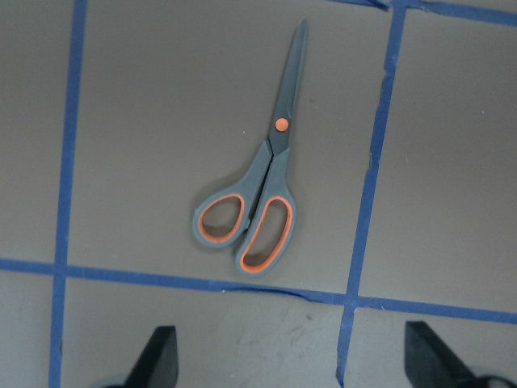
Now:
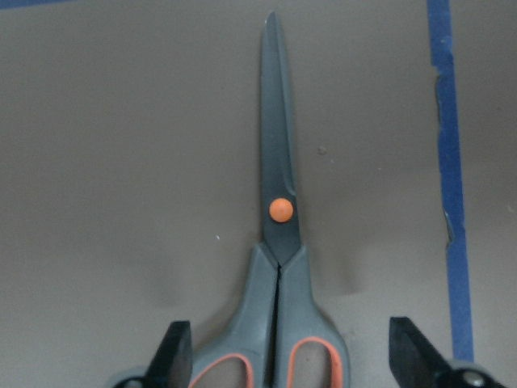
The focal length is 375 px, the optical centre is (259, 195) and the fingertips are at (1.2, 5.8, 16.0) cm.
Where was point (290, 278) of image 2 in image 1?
[277, 162]
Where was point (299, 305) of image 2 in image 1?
[278, 178]
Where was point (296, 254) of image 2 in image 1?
[284, 150]
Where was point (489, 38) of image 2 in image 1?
[418, 62]
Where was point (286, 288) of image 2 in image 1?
[273, 167]
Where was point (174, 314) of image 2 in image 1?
[209, 165]
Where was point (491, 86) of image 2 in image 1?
[413, 89]
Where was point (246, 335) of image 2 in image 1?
[246, 186]
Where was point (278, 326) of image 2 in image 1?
[264, 186]
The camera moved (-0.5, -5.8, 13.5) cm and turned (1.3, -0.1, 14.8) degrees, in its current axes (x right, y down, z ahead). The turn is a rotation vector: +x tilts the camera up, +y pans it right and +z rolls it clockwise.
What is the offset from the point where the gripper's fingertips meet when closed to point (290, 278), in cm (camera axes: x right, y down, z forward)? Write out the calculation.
In image 1: (277, 162)
Lens distortion: small
Corrected for the turn = (277, 162) rotated by (-1.3, 0.1, -14.8) degrees = (270, 167)
Parallax in y = 167 - 278 = -111 px
Pixels from centre = 167 - 195 = -28 px
Depth = (focal length · move down - pixels from centre · move ahead) / parallax = (375 · (-5.8) - (-28) · 13.5) / (-111) = (-2175 - (-378)) / (-111) = -1797 / (-111) = 16.2 cm
Right of the camera = (x - centre x) · depth / focal length = (290 - 259) · 16.2 / 375 = 1.3 cm
Down from the camera = (y - centre y) · depth / focal length = (278 - 195) · 16.2 / 375 = 3.6 cm
Offset = (right, down, depth) - fingertips = (1.3, 3.6, 16.2) - (1.2, 5.8, 16.0) = (0.1, -2.2, 0.2) cm
Between the fingers? no
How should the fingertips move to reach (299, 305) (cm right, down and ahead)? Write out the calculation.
In image 1: (278, 178)
Lens distortion: small
Corrected for the turn = (278, 178) rotated by (-1.3, 0.1, -14.8) degrees = (275, 182)
Parallax in y = 182 - 305 = -123 px
Pixels from centre = 182 - 195 = -13 px
Depth = (focal length · move down - pixels from centre · move ahead) / parallax = (375 · (-5.8) - (-13) · 13.5) / (-123) = (-2175 - (-175.5)) / (-123) = -1999.5 / (-123) = 16.3 cm
Right of the camera = (x - centre x) · depth / focal length = (299 - 259) · 16.3 / 375 = 1.7 cm
Down from the camera = (y - centre y) · depth / focal length = (305 - 195) · 16.3 / 375 = 4.8 cm
Offset = (right, down, depth) - fingertips = (1.7, 4.8, 16.3) - (1.2, 5.8, 16.0) = (0.5, -1.0, 0.3) cm
Between the fingers? yes
